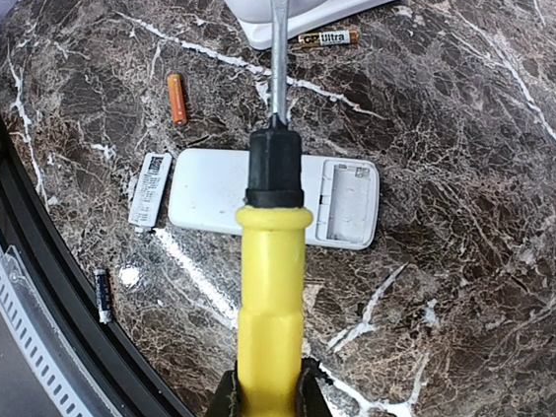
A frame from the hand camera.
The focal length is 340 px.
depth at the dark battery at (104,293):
22.9 cm
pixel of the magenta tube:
Not in view
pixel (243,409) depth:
7.4 cm
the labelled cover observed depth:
23.4 cm
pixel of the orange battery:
(176,98)
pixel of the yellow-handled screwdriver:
(271,301)
